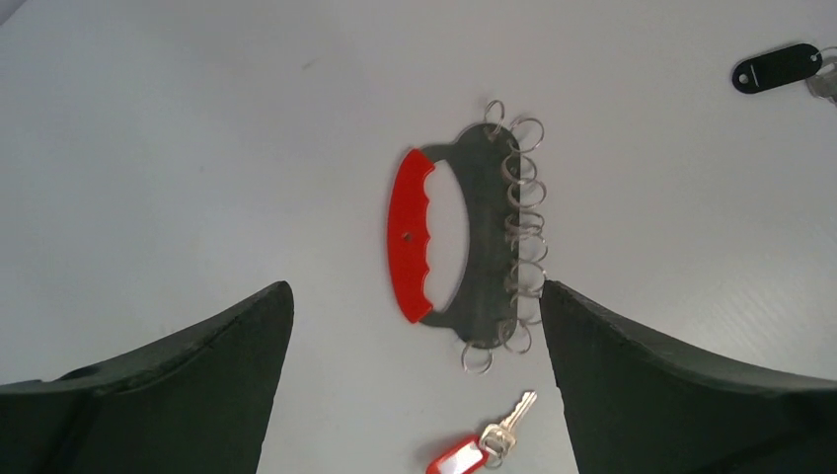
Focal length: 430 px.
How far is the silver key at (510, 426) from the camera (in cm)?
30.0
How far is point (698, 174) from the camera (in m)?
0.273
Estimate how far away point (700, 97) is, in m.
0.270
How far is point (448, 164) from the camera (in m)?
0.288
